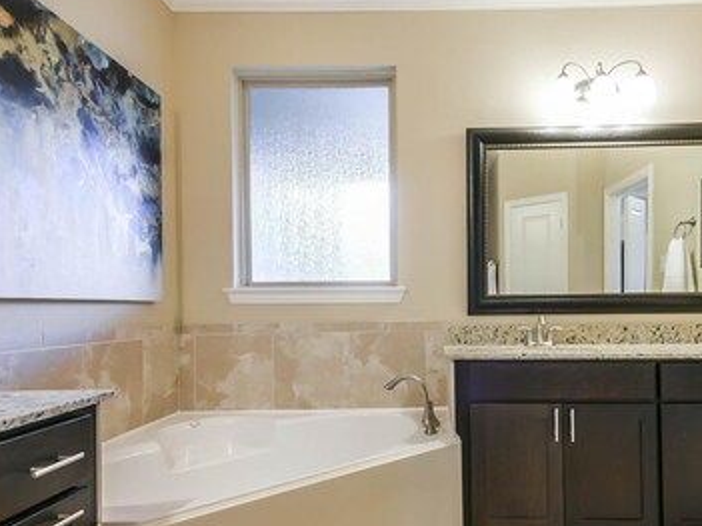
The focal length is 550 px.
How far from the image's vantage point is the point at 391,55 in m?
2.77

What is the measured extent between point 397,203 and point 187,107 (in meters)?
1.13

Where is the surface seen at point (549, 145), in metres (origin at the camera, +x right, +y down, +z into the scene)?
(0.99, -0.58, 2.62)

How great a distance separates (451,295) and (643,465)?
1144 mm

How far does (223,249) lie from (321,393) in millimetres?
859

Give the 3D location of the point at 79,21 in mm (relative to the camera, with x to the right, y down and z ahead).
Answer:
(-947, -854, 2186)

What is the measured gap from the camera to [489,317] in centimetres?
262

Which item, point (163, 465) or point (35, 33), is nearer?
point (35, 33)

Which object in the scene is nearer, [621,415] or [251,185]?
[621,415]

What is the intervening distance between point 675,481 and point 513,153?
1.65 meters

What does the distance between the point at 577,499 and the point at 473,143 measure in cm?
168

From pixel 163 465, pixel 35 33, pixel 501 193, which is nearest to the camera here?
pixel 35 33

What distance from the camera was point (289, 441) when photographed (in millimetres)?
2528

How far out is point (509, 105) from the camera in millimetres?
2668

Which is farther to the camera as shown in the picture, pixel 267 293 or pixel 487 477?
pixel 267 293

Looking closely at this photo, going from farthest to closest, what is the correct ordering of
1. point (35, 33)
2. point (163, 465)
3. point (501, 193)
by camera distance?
point (501, 193), point (163, 465), point (35, 33)

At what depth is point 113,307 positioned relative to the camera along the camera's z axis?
229cm

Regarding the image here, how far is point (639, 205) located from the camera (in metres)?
2.52

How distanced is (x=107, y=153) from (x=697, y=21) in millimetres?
2721

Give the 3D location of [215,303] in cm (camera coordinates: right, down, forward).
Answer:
(-65, 21, 282)

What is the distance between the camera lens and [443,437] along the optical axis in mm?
2120

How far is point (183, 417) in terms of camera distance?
2.67 metres

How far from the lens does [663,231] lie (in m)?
2.48
